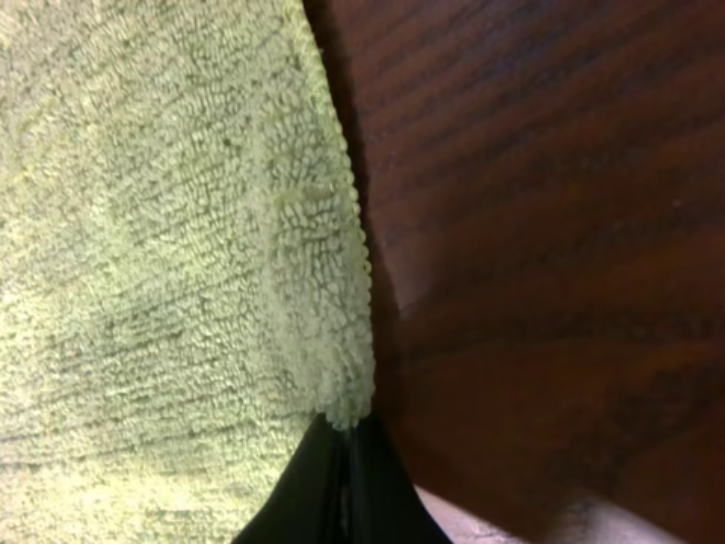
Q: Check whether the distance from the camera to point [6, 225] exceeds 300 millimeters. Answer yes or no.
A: no
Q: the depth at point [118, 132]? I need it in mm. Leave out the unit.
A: 105
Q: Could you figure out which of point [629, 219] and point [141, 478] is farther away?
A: point [141, 478]
